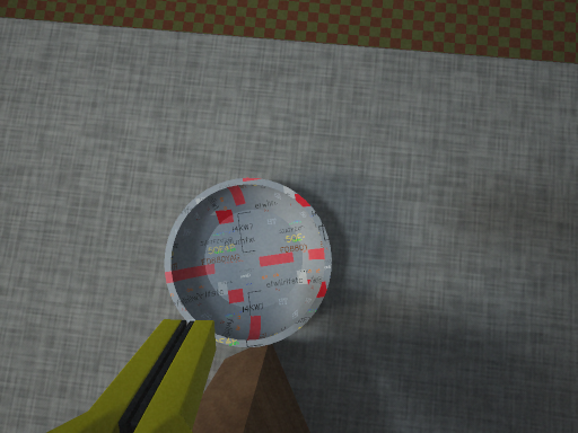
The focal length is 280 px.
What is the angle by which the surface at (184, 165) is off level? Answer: 0°.
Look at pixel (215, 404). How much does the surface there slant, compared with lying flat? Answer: 90°.
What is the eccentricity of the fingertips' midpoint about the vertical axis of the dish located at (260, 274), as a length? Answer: 24 millimeters.
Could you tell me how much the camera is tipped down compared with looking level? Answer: 84°.
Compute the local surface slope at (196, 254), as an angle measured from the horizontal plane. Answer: 45°.
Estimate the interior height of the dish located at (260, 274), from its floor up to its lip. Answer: 27 millimeters.
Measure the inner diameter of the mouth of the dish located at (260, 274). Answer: 102 millimeters.
